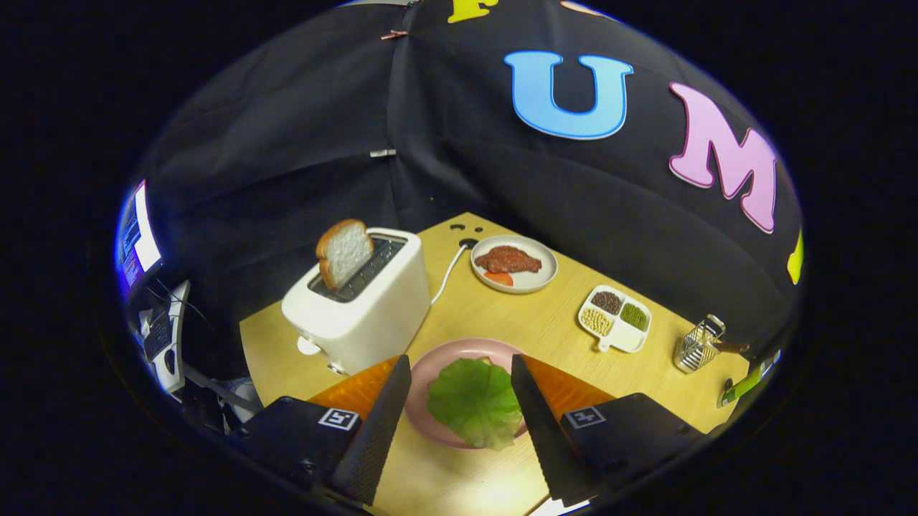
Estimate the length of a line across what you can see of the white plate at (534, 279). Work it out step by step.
True size ≈ 20.6 cm
Opposite edges: (471, 264), (557, 264)
Size in pixels = 557 − 471 = 86 px
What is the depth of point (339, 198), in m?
0.74
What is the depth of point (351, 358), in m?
0.23
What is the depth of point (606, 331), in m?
0.37
